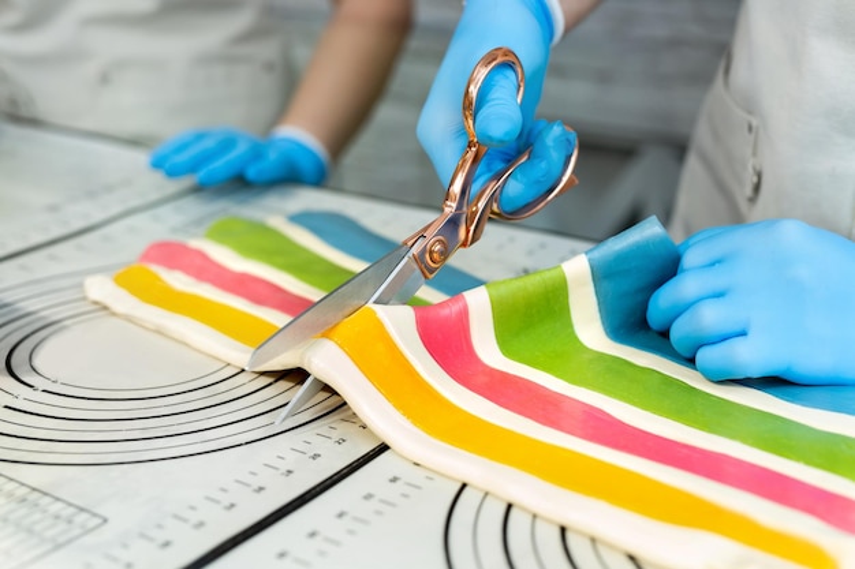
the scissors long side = 216 mm
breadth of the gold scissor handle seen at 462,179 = 49 mm
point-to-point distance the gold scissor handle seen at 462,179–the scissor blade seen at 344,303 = 95 mm
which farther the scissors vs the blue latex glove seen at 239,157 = the blue latex glove
